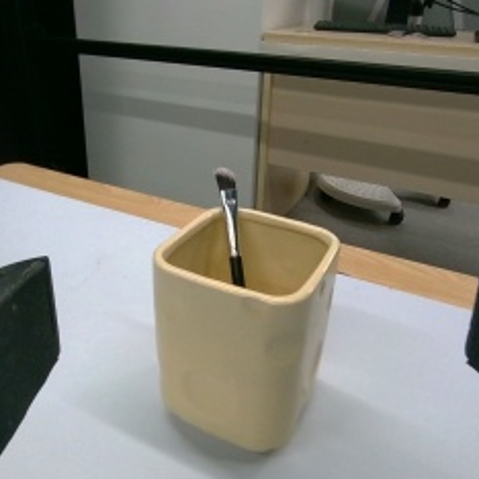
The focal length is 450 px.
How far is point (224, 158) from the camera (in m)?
1.59
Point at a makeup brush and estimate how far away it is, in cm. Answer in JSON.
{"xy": [224, 177], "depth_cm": 26.4}
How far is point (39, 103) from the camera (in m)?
1.48
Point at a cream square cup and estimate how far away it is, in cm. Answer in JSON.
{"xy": [240, 334], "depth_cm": 19.9}
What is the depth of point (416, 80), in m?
0.94
